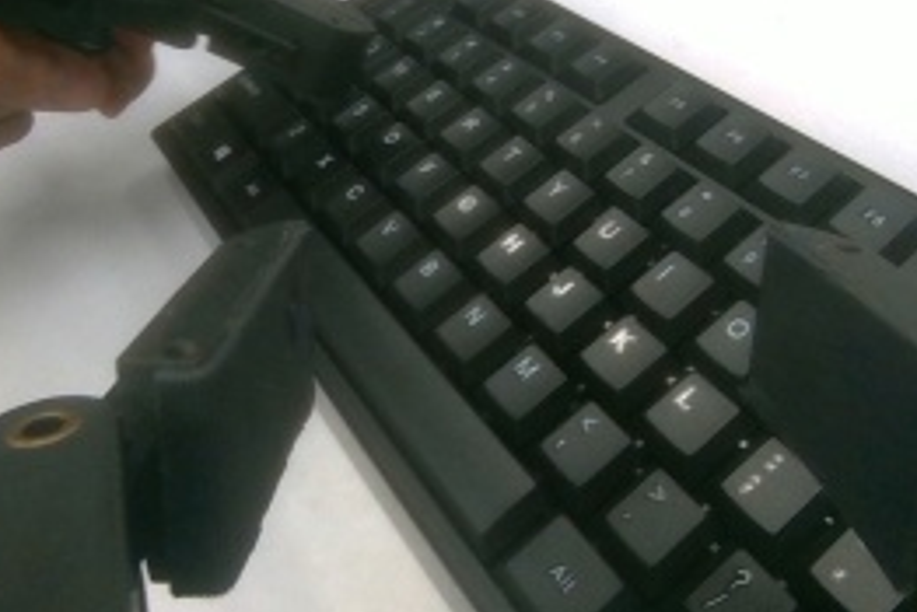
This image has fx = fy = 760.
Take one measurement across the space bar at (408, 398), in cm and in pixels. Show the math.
Real span ~ 1.6 cm
Edges: (380, 420), (438, 375)
Span in the image = sqrt((438 - 380)**2 + (420 - 375)**2) = 73 px
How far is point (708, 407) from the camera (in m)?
0.147
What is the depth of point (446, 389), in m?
0.167
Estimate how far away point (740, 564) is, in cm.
13.0
